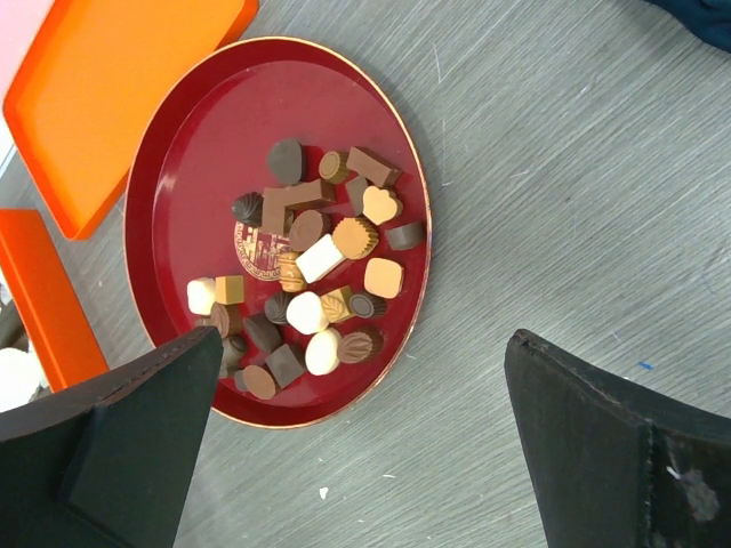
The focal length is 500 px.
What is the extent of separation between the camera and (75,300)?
0.539 metres

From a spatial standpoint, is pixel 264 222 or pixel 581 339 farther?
pixel 264 222

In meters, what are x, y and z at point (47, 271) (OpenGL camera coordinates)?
(-0.344, 0.003, -0.532)

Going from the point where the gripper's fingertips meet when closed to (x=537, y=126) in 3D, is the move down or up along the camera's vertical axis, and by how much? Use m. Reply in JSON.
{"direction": "up", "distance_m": 0.112}

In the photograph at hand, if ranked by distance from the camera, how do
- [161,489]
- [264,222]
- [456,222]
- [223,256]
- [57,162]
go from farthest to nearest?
1. [57,162]
2. [223,256]
3. [264,222]
4. [456,222]
5. [161,489]

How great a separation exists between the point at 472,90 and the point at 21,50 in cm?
49.2

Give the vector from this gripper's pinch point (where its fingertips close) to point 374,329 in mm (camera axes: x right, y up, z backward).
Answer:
(8, -21, -213)

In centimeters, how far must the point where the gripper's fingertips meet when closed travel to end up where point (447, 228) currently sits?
20.4

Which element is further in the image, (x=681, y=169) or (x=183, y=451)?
(x=681, y=169)

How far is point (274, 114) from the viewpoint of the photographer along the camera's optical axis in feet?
1.306

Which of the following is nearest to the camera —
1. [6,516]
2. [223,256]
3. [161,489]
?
[6,516]

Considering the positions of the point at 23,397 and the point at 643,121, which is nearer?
the point at 643,121

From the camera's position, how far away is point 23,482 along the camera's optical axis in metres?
0.066

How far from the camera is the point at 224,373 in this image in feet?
1.377

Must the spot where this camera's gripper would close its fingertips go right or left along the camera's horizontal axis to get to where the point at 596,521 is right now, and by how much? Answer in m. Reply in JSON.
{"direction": "right", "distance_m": 0.045}

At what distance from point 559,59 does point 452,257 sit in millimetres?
138

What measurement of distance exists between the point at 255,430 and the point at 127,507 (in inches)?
13.94

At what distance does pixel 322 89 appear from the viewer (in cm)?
37.5

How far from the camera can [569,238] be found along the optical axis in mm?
302

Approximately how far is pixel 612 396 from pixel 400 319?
0.264 metres

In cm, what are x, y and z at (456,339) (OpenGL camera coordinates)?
(6.3, -4.5, -34.0)

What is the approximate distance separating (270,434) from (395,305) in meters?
0.170

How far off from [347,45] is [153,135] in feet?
0.638

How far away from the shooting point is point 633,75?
28.0 cm

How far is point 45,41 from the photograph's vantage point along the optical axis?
52.5cm

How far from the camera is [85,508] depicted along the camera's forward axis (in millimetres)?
80

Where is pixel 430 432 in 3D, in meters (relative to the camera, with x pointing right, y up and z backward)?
(0.047, -0.114, -0.353)
